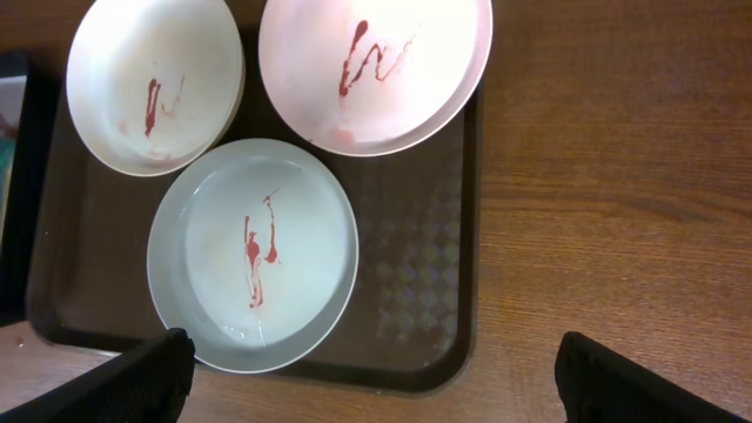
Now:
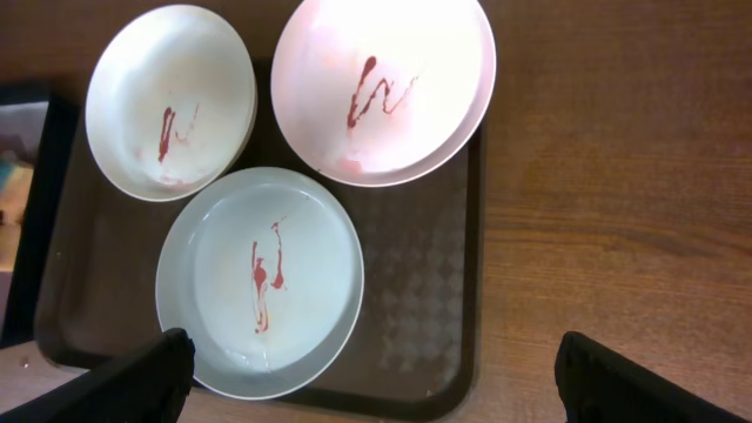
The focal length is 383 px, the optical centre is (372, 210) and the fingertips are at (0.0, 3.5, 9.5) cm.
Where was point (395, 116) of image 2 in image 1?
[388, 83]
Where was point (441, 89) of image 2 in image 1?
[435, 53]
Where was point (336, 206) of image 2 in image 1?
[329, 177]
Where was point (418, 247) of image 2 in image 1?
[414, 218]
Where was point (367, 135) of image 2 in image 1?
[359, 104]
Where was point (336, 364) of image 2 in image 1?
[331, 337]
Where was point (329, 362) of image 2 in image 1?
[324, 335]
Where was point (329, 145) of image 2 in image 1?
[321, 115]
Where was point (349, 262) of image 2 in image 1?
[343, 234]
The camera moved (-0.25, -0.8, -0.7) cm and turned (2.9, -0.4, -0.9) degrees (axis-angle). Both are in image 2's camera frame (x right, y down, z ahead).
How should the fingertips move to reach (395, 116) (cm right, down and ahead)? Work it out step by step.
In image 1: (388, 83)
Lens distortion: small
With the camera's turn undone = (388, 83) rotated by (-2.9, 0.4, 0.9) degrees = (392, 104)
Disparity in y = 104 − 116 = -12 px
Pixels from centre = 104 − 210 = -106 px
Depth = (focal length × move down − pixels from centre × move ahead) ÷ disparity = (383 × (-0.8) − (-106) × (-0.7)) ÷ (-12) = (-306.4 − 74.2) ÷ (-12) = -380.6 ÷ (-12) = 31.7 cm
Right of the camera = (x − centre x) × depth ÷ focal length = (395 − 372) × 31.7 ÷ 383 = 1.9 cm
Down from the camera = (y − centre y) × depth ÷ focal length = (116 − 210) × 31.7 ÷ 383 = -7.8 cm
From the fingertips = (right, down, depth) − fingertips = (1.9, -7.8, 31.7) − (0.0, 3.5, 9.5) = (1.9, -11.3, 22.2) cm
Between the fingers? no
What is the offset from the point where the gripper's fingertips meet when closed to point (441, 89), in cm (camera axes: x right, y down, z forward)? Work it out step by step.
In image 1: (435, 53)
Lens distortion: small
With the camera's turn undone = (435, 53) rotated by (-2.9, 0.4, 0.9) degrees = (439, 76)
Disparity in y = 76 − 89 = -13 px
Pixels from centre = 76 − 210 = -134 px
Depth = (focal length × move down − pixels from centre × move ahead) ÷ disparity = (383 × (-0.8) − (-134) × (-0.7)) ÷ (-13) = (-306.4 − 93.8) ÷ (-13) = -400.2 ÷ (-13) = 30.8 cm
Right of the camera = (x − centre x) × depth ÷ focal length = (441 − 372) × 30.8 ÷ 383 = 5.5 cm
Down from the camera = (y − centre y) × depth ÷ focal length = (89 − 210) × 30.8 ÷ 383 = -9.7 cm
From the fingertips = (right, down, depth) − fingertips = (5.5, -9.7, 30.8) − (0.0, 3.5, 9.5) = (5.5, -13.2, 21.3) cm
Between the fingers? no
